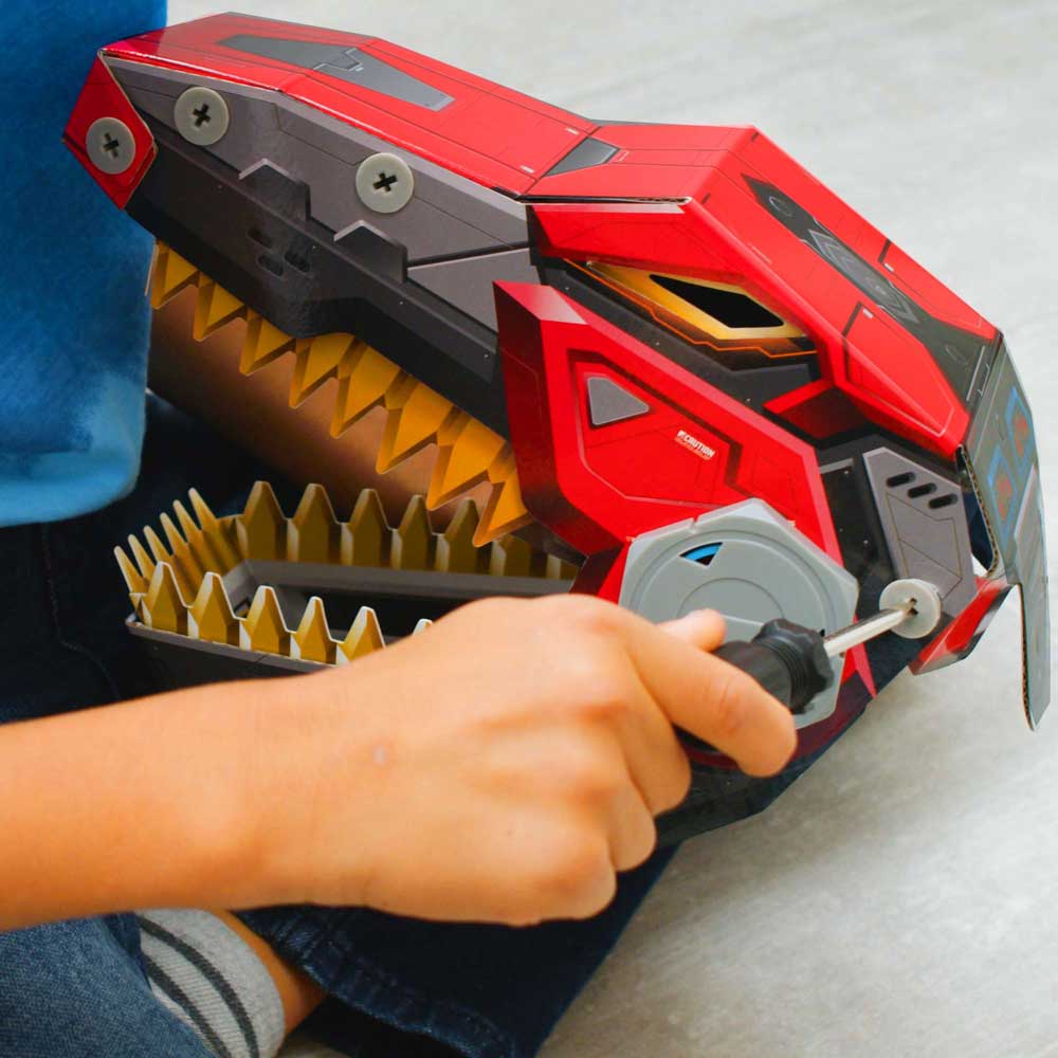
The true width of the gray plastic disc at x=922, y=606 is nineteen millimetres.
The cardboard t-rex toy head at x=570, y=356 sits six hundred seventeen millimetres from the camera.
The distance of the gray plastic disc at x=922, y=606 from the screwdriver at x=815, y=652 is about ninety-seven millimetres.
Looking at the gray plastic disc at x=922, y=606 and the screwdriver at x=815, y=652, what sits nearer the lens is the screwdriver.
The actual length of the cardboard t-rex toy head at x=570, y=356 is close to three hundred twenty-five millimetres.
